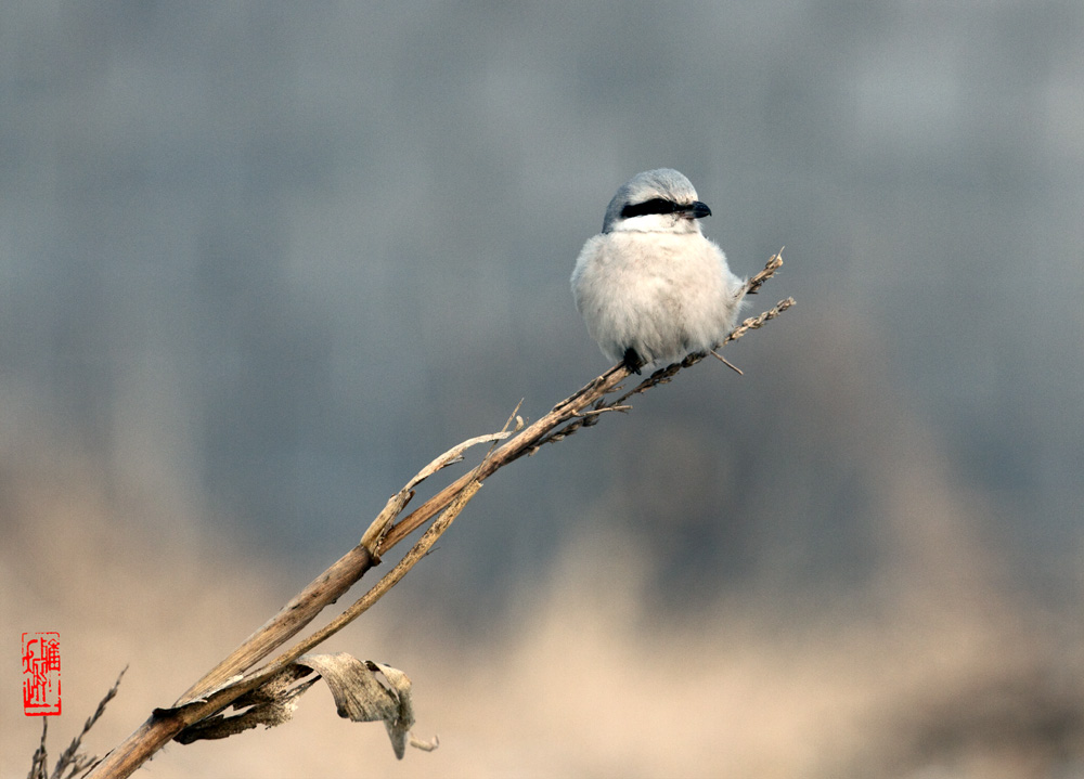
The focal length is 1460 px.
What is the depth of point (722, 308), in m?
0.81
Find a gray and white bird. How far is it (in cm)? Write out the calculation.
Position in the image: (655, 276)
Endpoints: (650, 170), (661, 363)
Span in pixels = √((661 − 650)² + (363 − 170)²) = 193 px
Actual span ≈ 10.7 cm
Depth = focal length × actual span / span in pixels = 1460 × 10.7 / 193 = 80.9 cm
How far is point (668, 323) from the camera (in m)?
0.80
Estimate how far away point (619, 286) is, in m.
0.81
